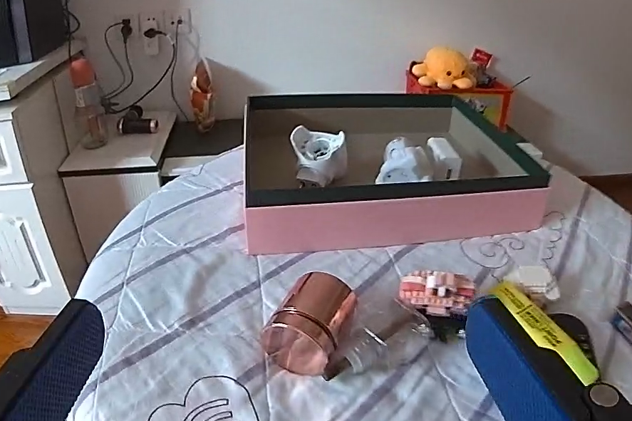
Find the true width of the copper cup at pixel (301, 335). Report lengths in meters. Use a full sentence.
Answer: Edge to edge, the copper cup at pixel (301, 335) spans 0.041 m.
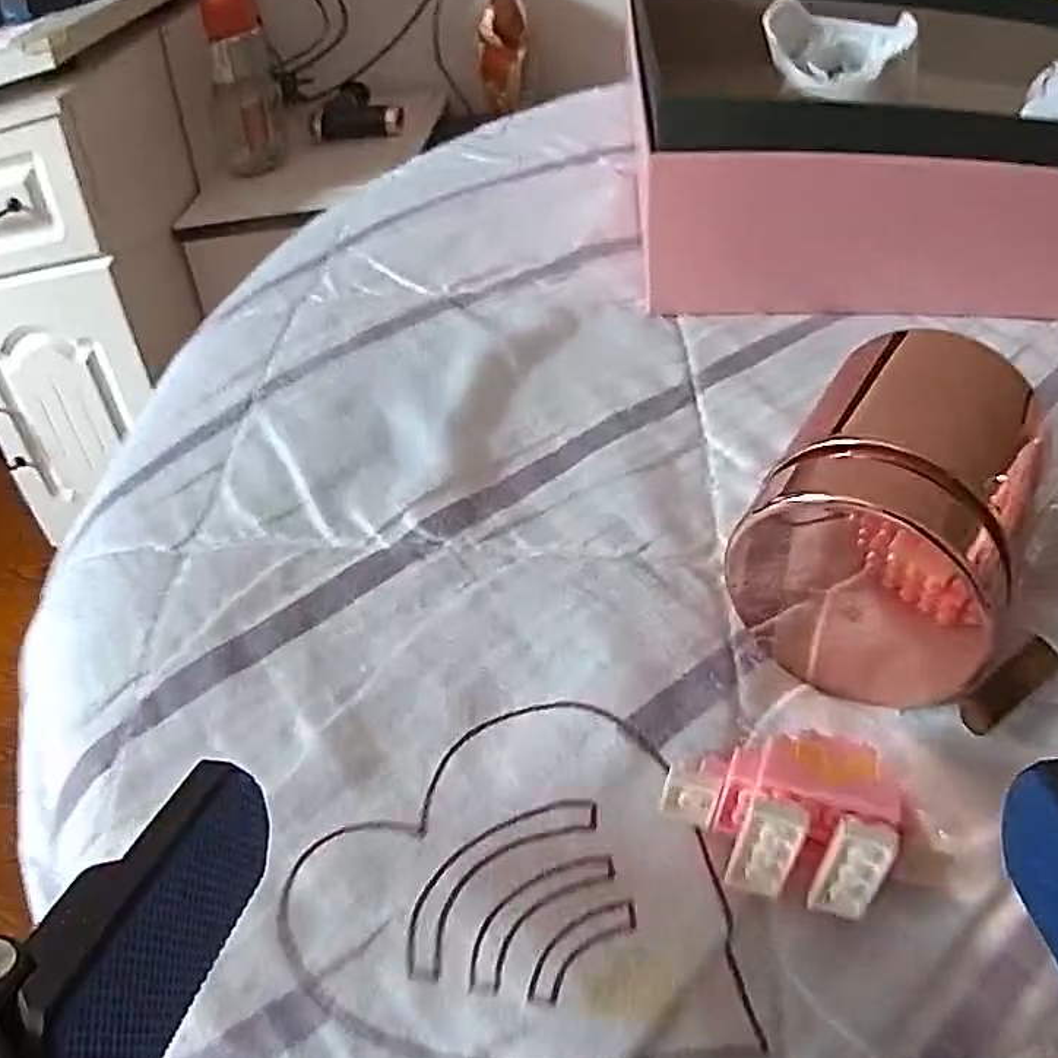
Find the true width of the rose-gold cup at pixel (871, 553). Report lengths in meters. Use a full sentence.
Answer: Edge to edge, the rose-gold cup at pixel (871, 553) spans 0.040 m.
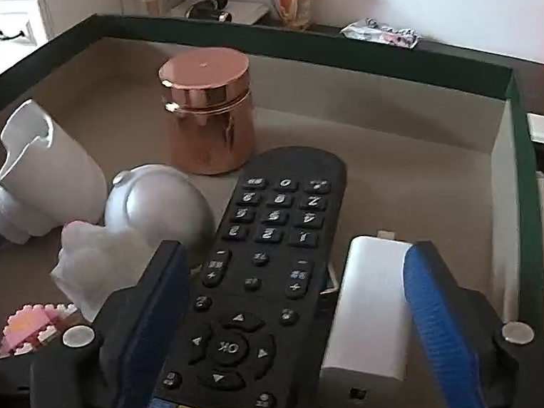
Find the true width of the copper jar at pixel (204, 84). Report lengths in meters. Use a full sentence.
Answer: Edge to edge, the copper jar at pixel (204, 84) spans 0.042 m.
